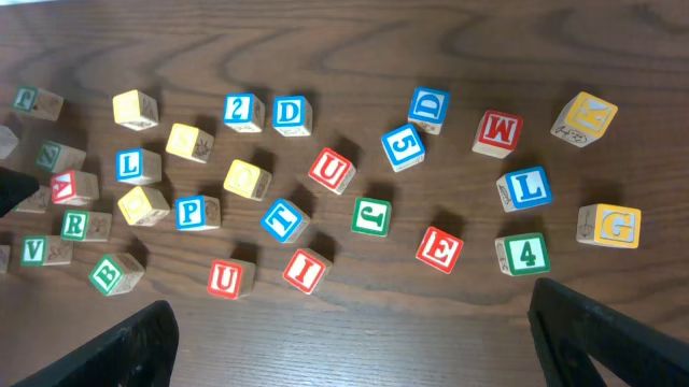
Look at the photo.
the surface at (379, 54) vs the surface at (142, 371) depth delta (cm)	26.9
depth of the surface at (225, 139) (cm)	37.0
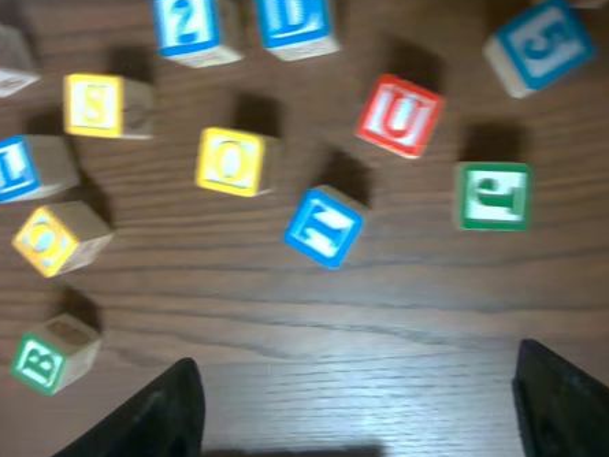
the surface at (247, 103) vs the surface at (472, 62) depth delta (cm)	3.3
depth of the surface at (208, 285) (cm)	27.0
